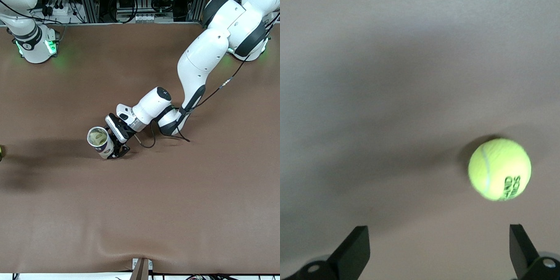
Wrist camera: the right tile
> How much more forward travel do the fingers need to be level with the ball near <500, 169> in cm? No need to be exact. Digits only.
8
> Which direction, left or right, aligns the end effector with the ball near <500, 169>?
right
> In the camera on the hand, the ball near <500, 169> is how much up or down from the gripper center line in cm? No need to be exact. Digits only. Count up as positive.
2
